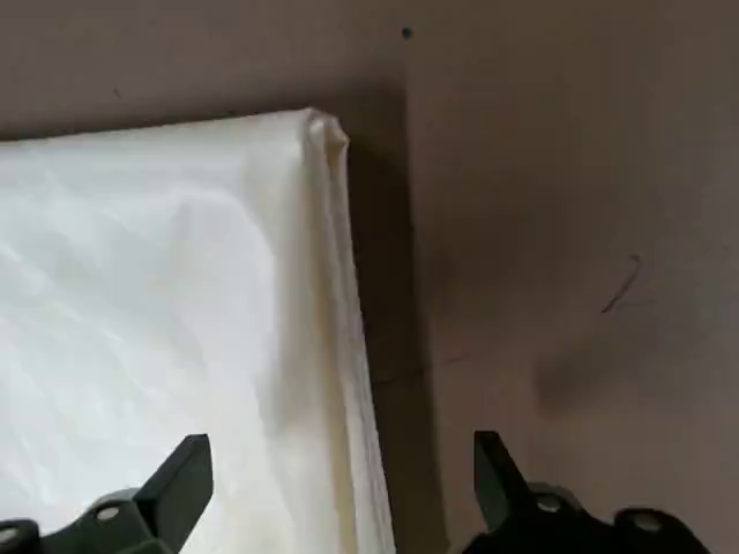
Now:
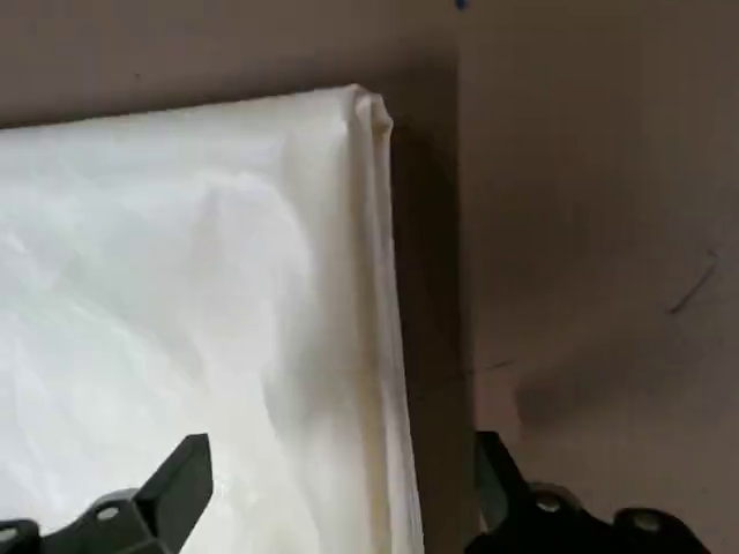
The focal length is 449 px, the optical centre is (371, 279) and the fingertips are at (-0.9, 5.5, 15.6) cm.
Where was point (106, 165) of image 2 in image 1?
[89, 178]
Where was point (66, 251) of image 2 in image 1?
[57, 258]
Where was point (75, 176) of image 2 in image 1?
[60, 187]
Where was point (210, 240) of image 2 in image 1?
[185, 248]
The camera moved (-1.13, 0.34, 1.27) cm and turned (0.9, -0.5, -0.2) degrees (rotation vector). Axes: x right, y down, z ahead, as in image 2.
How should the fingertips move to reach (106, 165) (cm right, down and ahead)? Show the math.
Same point in image 1: (89, 178)
Lens distortion: small
With the camera's turn undone = (89, 178) rotated by (-0.9, 0.5, 0.2) degrees = (96, 185)
Shift in y = 185 − 165 = 20 px
Pixels from centre = 185 − 279 = -94 px
Depth = (focal length × move down − pixels from centre × move ahead) ÷ shift = (449 × 0.34 − (-94) × 1.27) ÷ 20 = (152.66 − (-119.38)) ÷ 20 = 272.04 ÷ 20 = 13.6 cm
Right of the camera = (x − centre x) × depth ÷ focal length = (106 − 371) × 13.6 ÷ 449 = -8.0 cm
Down from the camera = (y − centre y) × depth ÷ focal length = (165 − 279) × 13.6 ÷ 449 = -3.5 cm
Offset = (right, down, depth) − fingertips = (-8.0, -3.5, 13.6) − (-0.9, 5.5, 15.6) = (-7.1, -9.0, -2.0) cm
Is that point where the fingertips would close? no
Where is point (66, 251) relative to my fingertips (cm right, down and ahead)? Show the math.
Same point in image 1: (57, 258)
Lens distortion: small, but the parallax is too slight for a reliable depth
Depth ≈ 16.0 cm
Right of the camera = (x − centre x) × depth ÷ focal length = (66 − 371) × 16.0 ÷ 449 = -10.9 cm
Down from the camera = (y − centre y) × depth ÷ focal length = (251 − 279) × 16.0 ÷ 449 = -1.0 cm
Offset = (right, down, depth) − fingertips = (-10.9, -1.0, 16.0) − (-0.9, 5.5, 15.6) = (-10.0, -6.5, 0.4) cm
Is that point where the fingertips would close? no
